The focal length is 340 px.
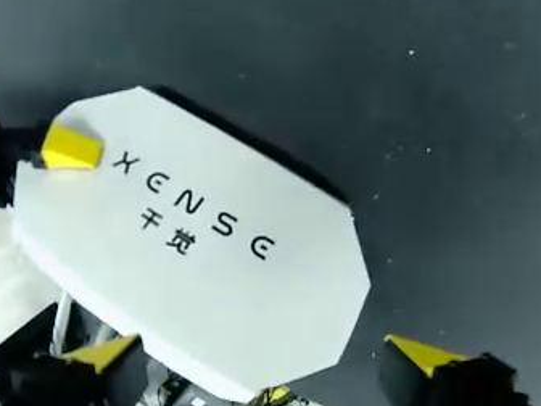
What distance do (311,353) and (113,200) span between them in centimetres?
15.6

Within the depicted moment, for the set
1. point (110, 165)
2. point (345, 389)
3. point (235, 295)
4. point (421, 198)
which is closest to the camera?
point (235, 295)

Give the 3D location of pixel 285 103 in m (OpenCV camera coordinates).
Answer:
(0.013, -0.080, 0.264)

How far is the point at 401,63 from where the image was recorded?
239 millimetres

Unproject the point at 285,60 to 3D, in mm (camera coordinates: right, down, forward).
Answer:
(13, -115, 256)

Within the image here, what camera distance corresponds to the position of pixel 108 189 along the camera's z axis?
0.204m

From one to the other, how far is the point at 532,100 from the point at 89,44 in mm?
423

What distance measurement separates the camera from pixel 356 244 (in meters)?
0.238

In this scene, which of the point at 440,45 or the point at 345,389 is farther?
the point at 345,389

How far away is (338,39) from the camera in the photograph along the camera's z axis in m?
0.244

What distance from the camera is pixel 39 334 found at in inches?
48.15

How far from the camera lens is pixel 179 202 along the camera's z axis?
211 mm

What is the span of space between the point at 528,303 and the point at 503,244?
0.279ft

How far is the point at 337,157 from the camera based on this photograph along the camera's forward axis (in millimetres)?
267

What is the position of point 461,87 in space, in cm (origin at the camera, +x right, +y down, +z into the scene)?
(15.6, -9.5, 23.4)

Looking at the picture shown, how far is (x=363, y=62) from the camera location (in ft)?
0.803

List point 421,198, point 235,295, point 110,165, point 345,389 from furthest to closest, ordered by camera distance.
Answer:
point 345,389
point 421,198
point 110,165
point 235,295

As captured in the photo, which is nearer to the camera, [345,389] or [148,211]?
[148,211]

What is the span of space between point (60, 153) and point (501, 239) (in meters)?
0.362

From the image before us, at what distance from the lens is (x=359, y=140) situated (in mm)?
261

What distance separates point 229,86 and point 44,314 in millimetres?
1643

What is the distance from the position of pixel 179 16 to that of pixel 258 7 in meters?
0.072

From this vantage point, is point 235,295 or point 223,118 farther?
point 223,118
